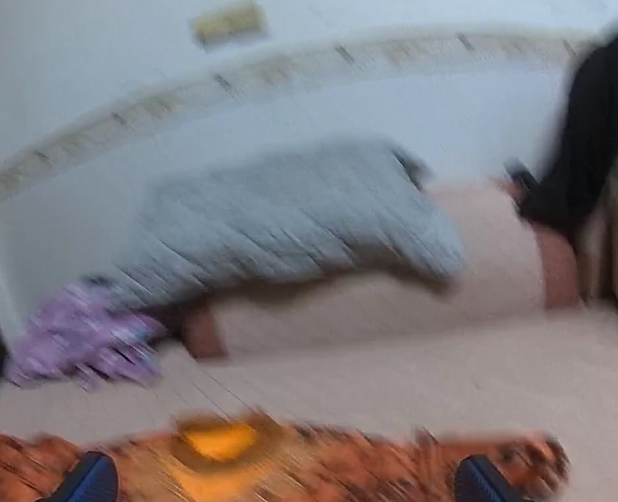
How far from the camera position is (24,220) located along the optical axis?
106.9 cm

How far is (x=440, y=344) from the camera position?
64.7cm

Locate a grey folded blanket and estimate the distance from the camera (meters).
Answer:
[289,224], 0.665 meters

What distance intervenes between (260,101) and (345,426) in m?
0.762

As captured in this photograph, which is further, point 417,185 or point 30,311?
point 30,311

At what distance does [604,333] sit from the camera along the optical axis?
1.815 ft

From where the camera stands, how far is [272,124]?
95.1cm

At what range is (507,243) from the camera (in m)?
0.684

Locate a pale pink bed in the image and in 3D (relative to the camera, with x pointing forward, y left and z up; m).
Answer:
(506, 397), at (0.475, -0.271, -0.184)

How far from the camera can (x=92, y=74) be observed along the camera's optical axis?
0.938 metres

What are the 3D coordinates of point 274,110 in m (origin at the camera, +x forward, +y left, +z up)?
(0.942, 0.077, 0.345)

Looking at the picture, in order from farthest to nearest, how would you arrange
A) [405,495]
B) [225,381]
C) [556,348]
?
[225,381] > [556,348] > [405,495]

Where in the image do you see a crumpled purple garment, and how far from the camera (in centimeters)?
[83,341], 69.1 centimeters

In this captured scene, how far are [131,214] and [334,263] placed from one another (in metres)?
0.655

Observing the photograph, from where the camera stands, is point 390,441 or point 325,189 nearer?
point 390,441

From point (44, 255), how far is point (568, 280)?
4.619 ft

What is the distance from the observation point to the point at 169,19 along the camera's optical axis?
0.892 metres

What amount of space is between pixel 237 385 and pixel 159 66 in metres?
0.815

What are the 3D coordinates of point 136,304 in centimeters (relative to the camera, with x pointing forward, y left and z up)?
(71.2, 32.5, -9.2)

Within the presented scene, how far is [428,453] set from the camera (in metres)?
0.376
